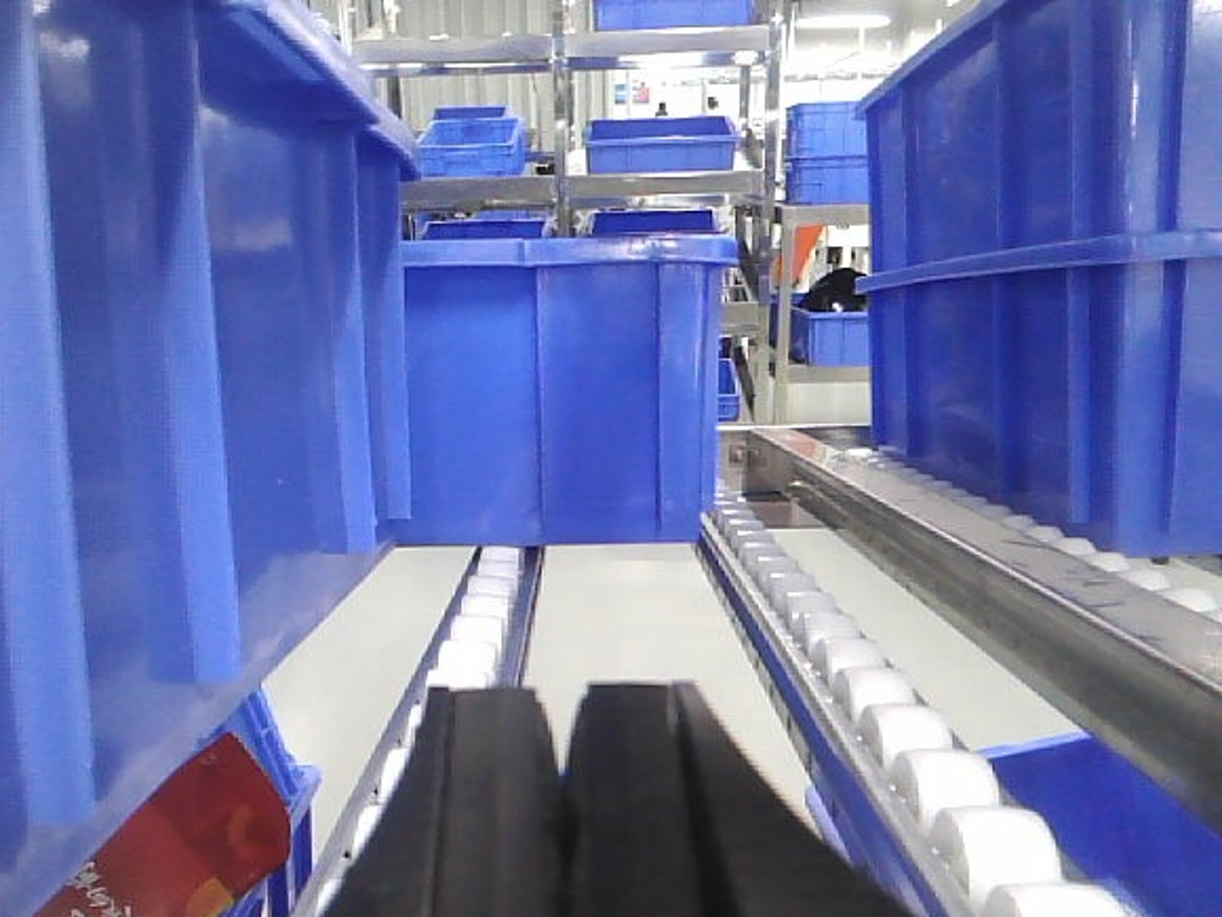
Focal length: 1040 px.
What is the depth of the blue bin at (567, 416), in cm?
58.4
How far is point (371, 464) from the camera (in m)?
0.437
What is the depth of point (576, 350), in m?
0.577
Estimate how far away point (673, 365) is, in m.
0.576
